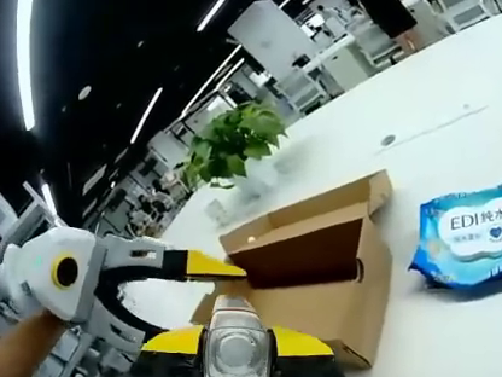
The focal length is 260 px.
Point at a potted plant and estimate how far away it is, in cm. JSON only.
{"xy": [244, 133], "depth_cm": 76.4}
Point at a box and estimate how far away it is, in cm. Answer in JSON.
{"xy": [314, 255], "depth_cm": 36.5}
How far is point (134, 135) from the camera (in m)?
5.327
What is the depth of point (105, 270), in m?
0.199
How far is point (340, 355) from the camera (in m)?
0.214
